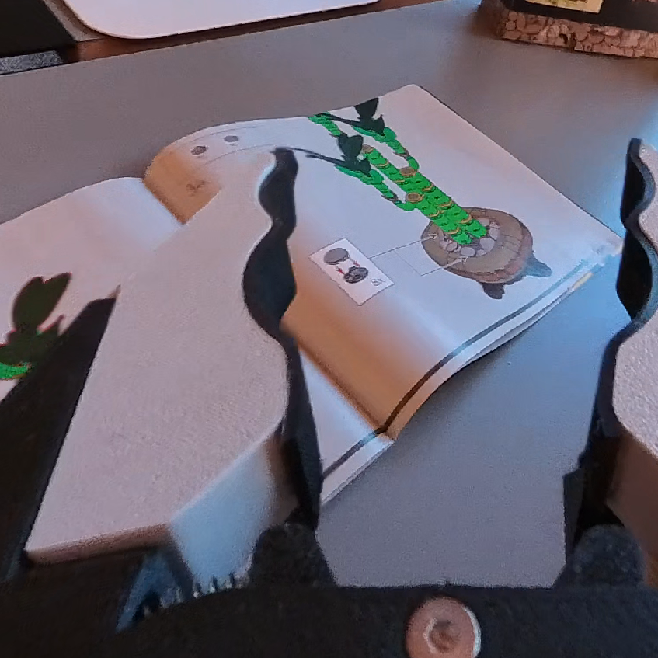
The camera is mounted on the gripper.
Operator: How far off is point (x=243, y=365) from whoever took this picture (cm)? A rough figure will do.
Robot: 9 centimetres
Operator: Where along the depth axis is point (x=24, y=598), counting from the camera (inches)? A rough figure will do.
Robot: 3 inches
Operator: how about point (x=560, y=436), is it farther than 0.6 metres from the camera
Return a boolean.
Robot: false
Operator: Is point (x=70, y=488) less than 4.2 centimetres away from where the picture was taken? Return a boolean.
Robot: false
